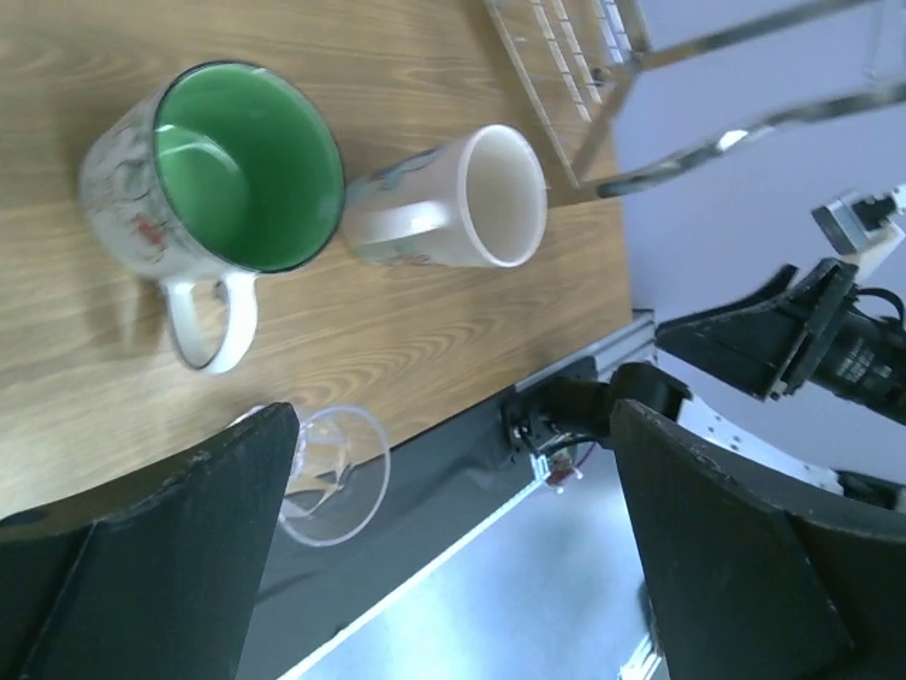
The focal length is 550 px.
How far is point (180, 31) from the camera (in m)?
0.340
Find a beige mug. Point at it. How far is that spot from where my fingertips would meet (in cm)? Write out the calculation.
Where the fingertips would meet: at (449, 406), depth ≈ 14.9 cm
Beige mug: at (418, 213), depth ≈ 32.5 cm
Ahead = object depth - fingertip depth = 32.5 - 14.9 = 17.6 cm
Right of the fingertips ≈ -2.0 cm
Down from the fingertips ≈ -9.3 cm
Straight-line distance = √(ahead² + right² + down²) = √(17.6² + (-2.0)² + (-9.3)²) = 20.0 cm
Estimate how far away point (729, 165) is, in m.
0.737
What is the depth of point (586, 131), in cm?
67.0
